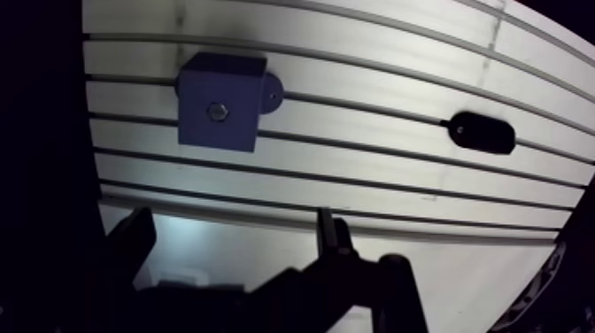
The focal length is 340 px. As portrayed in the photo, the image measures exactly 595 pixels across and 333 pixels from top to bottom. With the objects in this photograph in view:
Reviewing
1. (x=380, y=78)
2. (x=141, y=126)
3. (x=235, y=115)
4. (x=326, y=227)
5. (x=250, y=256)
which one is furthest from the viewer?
(x=250, y=256)

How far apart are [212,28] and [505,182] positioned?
44.2cm

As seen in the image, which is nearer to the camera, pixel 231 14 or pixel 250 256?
pixel 231 14

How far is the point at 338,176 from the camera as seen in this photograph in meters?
0.42

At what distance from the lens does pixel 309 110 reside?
1.221 ft

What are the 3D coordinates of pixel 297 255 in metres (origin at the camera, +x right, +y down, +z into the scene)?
(0.005, 0.115, 0.482)

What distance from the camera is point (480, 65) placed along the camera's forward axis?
339 mm

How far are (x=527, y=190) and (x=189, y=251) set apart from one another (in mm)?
527

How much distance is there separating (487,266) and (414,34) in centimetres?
42.6

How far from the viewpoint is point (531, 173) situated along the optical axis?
0.42 meters

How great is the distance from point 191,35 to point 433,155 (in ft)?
1.06

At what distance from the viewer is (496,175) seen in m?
0.43

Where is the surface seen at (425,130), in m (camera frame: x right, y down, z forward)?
(0.159, -0.054, 0.387)

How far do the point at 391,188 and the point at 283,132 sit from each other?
0.16 meters

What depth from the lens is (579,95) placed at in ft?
1.16

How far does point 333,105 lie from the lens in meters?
0.37

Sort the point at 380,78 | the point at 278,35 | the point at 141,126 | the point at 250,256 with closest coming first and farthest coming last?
the point at 278,35, the point at 380,78, the point at 141,126, the point at 250,256

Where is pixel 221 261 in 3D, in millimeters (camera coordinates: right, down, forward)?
(-107, 127, 485)

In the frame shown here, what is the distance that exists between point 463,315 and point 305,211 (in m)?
0.44

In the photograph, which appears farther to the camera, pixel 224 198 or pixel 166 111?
pixel 224 198

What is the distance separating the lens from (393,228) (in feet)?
1.55

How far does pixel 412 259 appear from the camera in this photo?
0.49 meters

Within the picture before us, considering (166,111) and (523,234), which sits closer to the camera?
(166,111)
